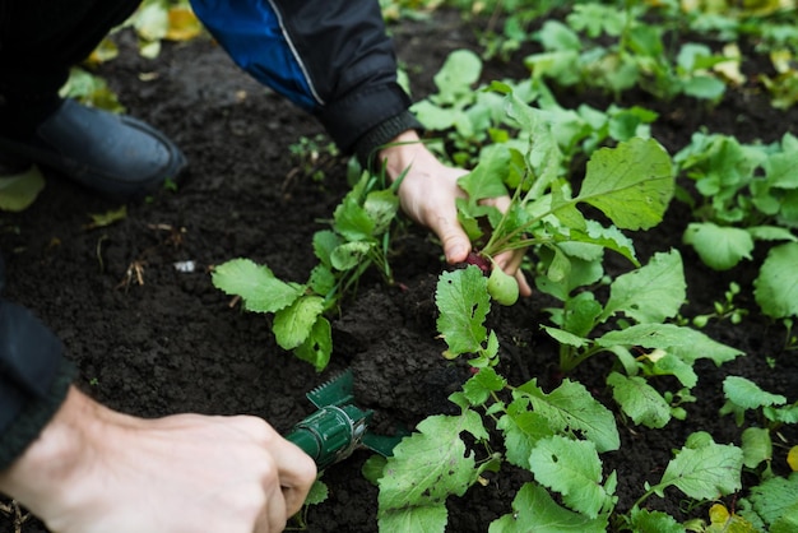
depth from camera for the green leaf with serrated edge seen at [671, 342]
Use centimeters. 103.3 cm
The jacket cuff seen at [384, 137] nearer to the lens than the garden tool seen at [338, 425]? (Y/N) N
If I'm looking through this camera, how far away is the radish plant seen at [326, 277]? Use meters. 1.139 m
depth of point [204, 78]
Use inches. 60.2 in
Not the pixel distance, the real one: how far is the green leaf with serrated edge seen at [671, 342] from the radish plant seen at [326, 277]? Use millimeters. 344 mm
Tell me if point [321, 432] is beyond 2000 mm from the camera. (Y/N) N
